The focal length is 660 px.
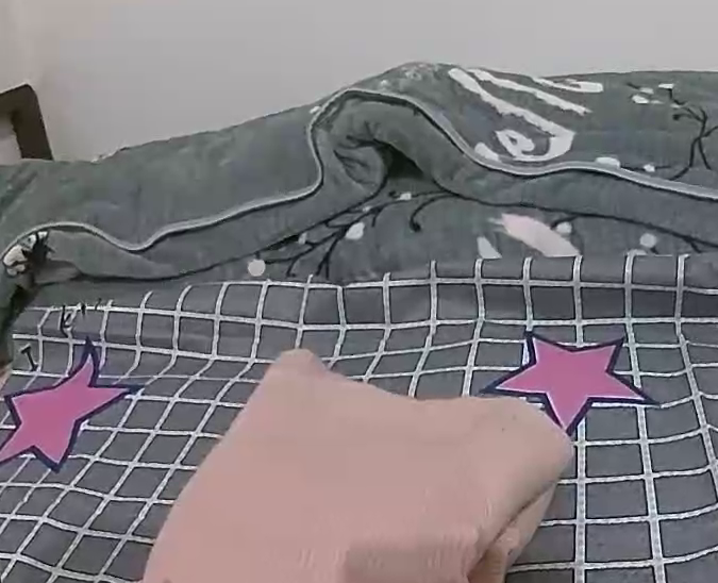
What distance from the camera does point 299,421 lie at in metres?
0.406

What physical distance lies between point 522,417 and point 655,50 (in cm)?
66.8

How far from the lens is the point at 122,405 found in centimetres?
56.2

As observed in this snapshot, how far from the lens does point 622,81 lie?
28.13 inches

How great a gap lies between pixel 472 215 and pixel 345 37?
0.517 m

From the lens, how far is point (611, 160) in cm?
56.2

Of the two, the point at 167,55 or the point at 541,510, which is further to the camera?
the point at 167,55

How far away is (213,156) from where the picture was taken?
767 mm

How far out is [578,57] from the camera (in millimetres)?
845

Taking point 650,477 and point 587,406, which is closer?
point 650,477

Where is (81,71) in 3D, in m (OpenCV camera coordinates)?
(-0.559, -0.446, 1.162)

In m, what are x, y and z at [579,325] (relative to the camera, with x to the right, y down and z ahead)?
(0.184, 0.026, 0.530)

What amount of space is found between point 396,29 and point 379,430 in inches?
28.47

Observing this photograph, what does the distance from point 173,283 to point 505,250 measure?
33.4cm

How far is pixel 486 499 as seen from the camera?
28.4cm

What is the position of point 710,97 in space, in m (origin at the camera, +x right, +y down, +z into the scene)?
(0.373, -0.239, 0.647)

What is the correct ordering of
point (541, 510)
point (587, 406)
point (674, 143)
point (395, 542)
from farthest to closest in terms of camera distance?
point (674, 143) > point (587, 406) > point (541, 510) > point (395, 542)

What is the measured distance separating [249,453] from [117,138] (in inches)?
39.65

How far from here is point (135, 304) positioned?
0.643 m

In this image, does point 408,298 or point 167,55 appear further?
point 167,55

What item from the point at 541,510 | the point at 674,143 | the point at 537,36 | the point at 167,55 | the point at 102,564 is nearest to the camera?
the point at 541,510

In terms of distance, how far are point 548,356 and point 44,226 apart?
569 millimetres

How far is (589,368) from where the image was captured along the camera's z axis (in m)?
0.476
